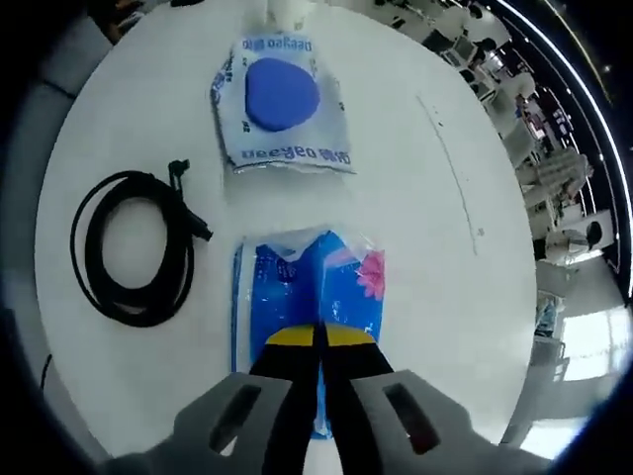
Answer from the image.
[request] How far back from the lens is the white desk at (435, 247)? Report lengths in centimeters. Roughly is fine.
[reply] 21 cm
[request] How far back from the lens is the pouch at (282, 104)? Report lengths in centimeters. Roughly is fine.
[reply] 16 cm
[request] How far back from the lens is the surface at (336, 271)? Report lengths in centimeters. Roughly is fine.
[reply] 12 cm
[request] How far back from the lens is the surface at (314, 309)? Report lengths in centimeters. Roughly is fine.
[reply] 11 cm
